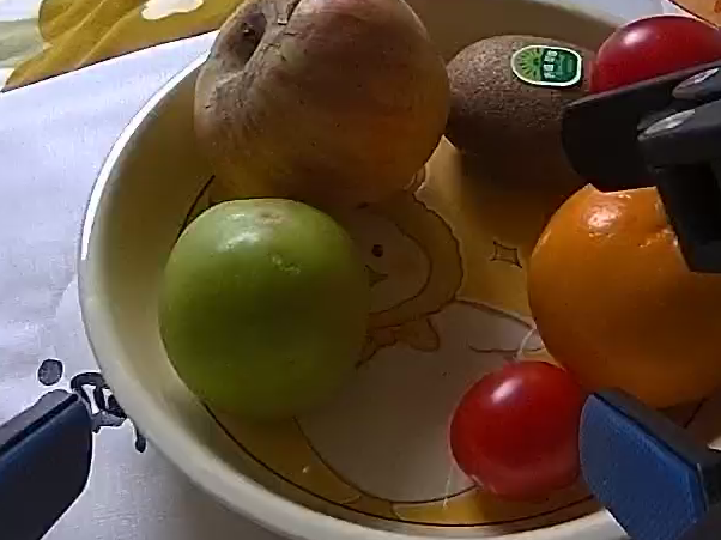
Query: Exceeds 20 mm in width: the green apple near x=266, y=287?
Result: yep
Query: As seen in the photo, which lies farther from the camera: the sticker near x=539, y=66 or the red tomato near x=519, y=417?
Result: The sticker is farther.
